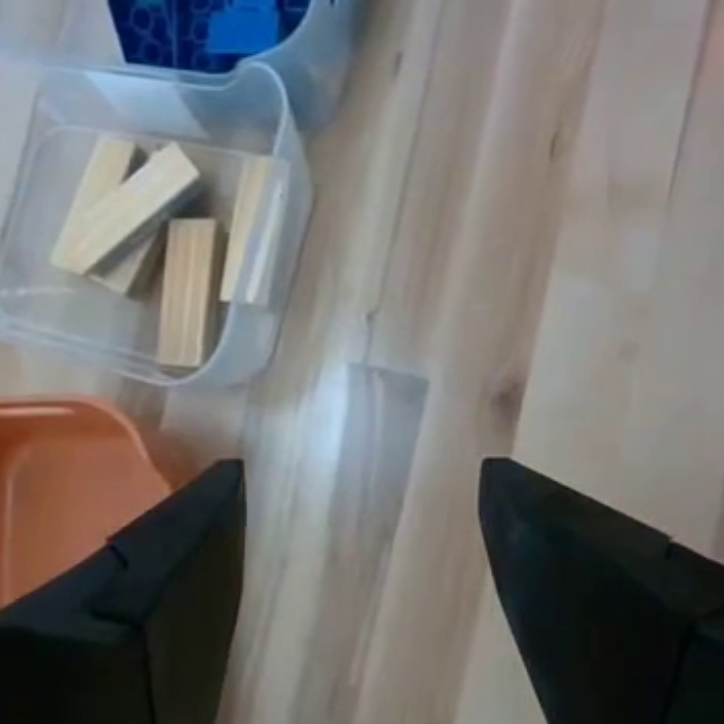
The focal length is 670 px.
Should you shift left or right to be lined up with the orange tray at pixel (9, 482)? left
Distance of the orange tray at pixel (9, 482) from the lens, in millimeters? roughly 367 millimetres
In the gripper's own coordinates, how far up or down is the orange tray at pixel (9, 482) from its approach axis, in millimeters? down by 125 millimetres
